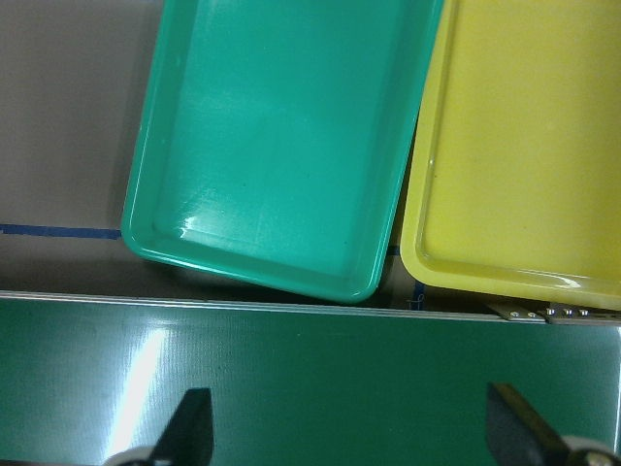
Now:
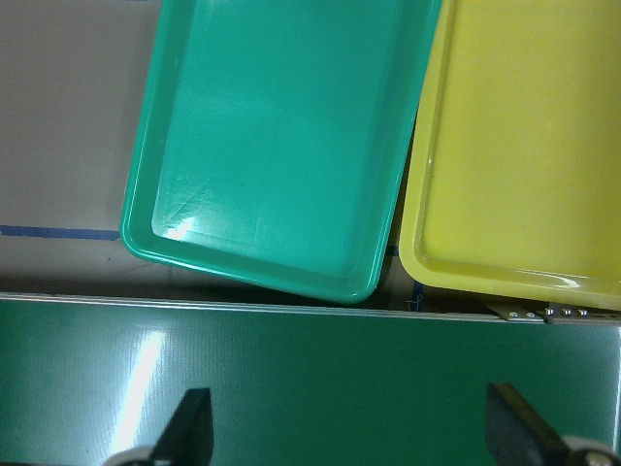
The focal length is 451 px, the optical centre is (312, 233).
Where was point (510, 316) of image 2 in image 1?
[512, 316]
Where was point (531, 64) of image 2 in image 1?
[532, 65]
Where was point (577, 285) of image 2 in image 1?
[578, 286]
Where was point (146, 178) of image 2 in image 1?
[147, 177]
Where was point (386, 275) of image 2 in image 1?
[387, 274]
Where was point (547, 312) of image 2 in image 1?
[548, 312]
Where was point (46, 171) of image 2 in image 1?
[47, 169]
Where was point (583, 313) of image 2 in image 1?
[584, 313]
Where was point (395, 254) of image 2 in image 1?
[396, 254]
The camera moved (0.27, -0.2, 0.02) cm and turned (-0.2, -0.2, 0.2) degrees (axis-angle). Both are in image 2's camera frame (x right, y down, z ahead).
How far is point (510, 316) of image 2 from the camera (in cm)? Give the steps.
Match in image 1: (512, 316)
Lens distortion: small
Without the rotation = (512, 316) rotated by (0.2, 0.2, -0.2) degrees = (514, 314)
Parallax in x = 514 − 510 = 4 px, too small to triangulate
Depth by eye ≈ 38.9 cm
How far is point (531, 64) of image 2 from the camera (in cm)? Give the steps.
Match in image 1: (532, 65)
Lens distortion: small
Without the rotation = (532, 65) rotated by (0.2, 0.2, -0.2) degrees = (534, 62)
Parallax in x = 534 − 531 = 3 px, too small to triangulate
Depth by eye ≈ 43.0 cm
